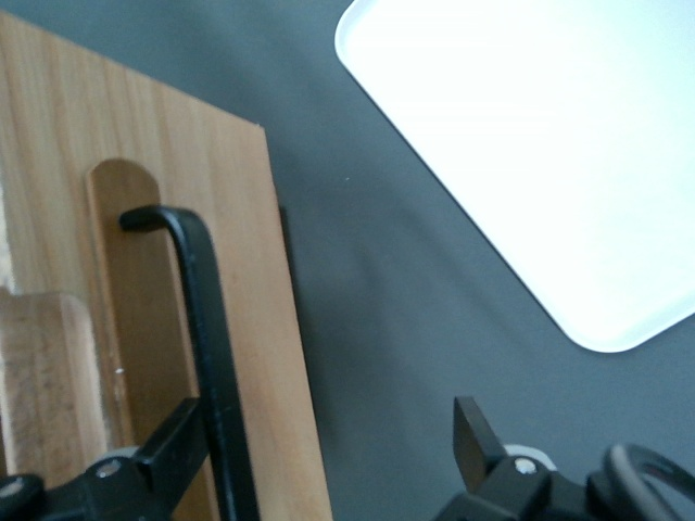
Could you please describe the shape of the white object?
The part in view has straight sides and rounded corners.
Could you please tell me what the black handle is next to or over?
The black handle is over the light wooden object with recesses cut into it.
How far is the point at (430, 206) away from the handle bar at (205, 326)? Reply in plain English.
Best guess: 283 mm.
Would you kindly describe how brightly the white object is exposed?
Very bright and overexposed.
